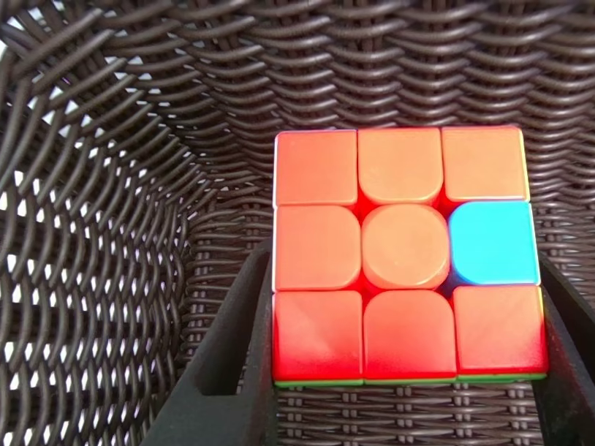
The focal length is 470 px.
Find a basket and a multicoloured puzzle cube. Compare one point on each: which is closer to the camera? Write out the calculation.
Basket: at (90, 115), depth ≈ 14.6 cm
Multicoloured puzzle cube: at (408, 305), depth ≈ 10.2 cm
Comparison: 10.2 < 14.6
Closer: multicoloured puzzle cube
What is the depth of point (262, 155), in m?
0.179
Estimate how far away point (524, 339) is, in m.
0.102
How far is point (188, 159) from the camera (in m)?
0.178
